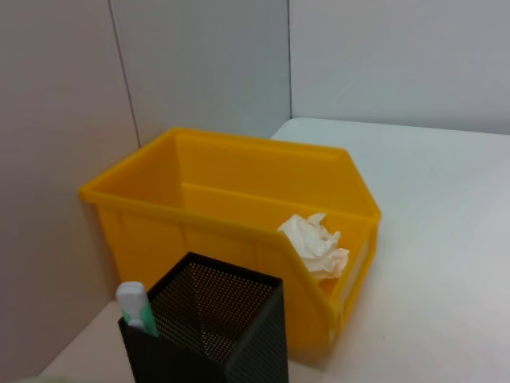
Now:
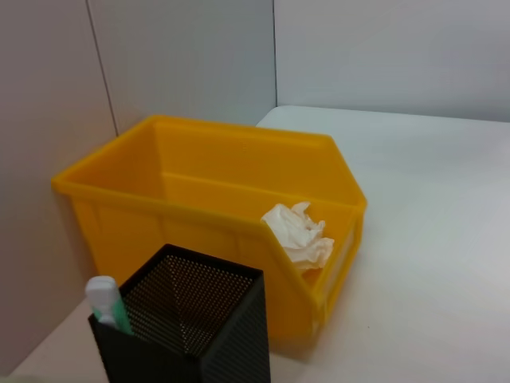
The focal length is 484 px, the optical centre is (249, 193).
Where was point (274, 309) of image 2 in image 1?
[291, 317]
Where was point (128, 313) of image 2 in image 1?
[154, 318]
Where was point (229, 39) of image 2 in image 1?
[246, 54]
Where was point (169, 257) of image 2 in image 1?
[191, 265]
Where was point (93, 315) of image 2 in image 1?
[123, 319]
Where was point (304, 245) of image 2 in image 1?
[320, 255]
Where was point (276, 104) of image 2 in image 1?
[291, 116]
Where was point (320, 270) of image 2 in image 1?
[336, 279]
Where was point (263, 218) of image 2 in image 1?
[280, 228]
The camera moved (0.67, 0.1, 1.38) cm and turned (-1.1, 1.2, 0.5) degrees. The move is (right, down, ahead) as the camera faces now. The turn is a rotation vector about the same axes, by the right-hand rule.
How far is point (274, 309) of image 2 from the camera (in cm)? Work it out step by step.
Same point in image 1: (291, 317)
Lens distortion: small
Corrected for the turn = (291, 317) rotated by (1.1, -1.2, -0.5) degrees = (282, 307)
Shift in x = 282 - 274 = 8 px, too small to triangulate
Depth by eye ≈ 34.7 cm
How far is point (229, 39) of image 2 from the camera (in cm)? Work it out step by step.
Same point in image 1: (246, 54)
Lens distortion: small
Corrected for the turn = (246, 54) rotated by (1.1, -1.2, -0.5) degrees = (235, 44)
Shift in x = 235 - 229 = 6 px, too small to triangulate
Depth by eye ≈ 62.2 cm
